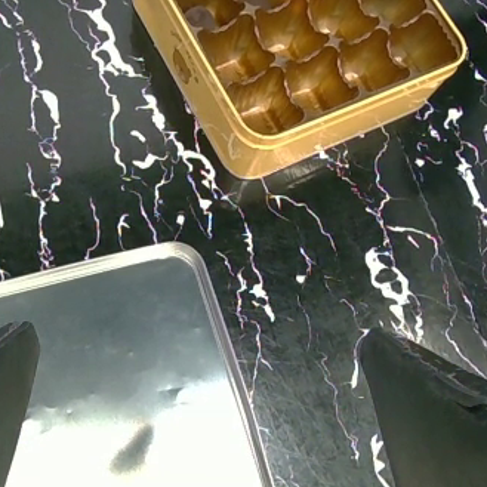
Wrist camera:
(1) Check which is nearer my gripper tips — the lid at 138,477 or the gold square tin at 302,37.
A: the lid
B: the gold square tin
Solution: A
